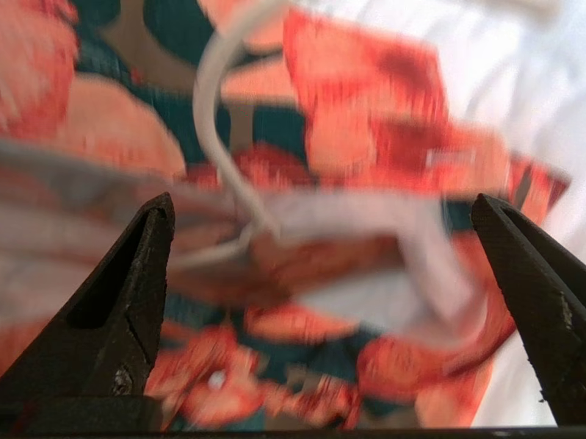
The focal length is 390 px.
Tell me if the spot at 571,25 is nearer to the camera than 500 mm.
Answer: Yes
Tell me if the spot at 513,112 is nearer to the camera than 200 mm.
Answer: No
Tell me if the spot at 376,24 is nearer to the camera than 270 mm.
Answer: No
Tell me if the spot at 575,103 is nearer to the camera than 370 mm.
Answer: Yes
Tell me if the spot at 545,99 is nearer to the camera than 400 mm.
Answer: Yes
